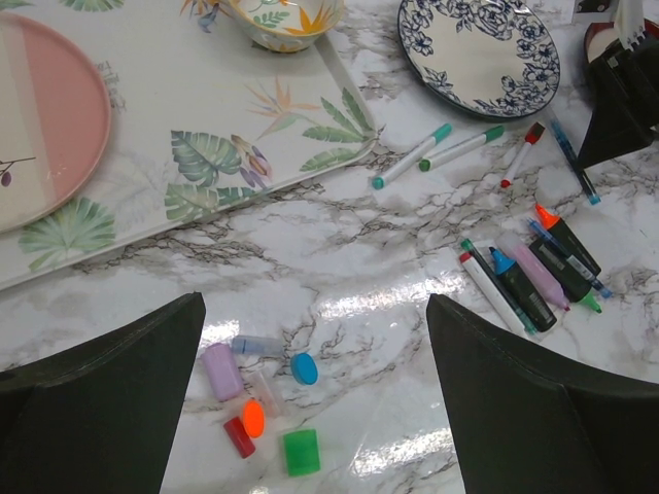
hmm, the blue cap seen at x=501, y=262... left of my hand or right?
right

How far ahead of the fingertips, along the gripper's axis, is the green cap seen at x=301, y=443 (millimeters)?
6 millimetres

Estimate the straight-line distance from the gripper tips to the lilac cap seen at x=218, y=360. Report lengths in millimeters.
199 millimetres

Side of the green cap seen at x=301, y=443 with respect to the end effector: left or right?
left

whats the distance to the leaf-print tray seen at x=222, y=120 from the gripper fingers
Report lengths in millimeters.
300 millimetres

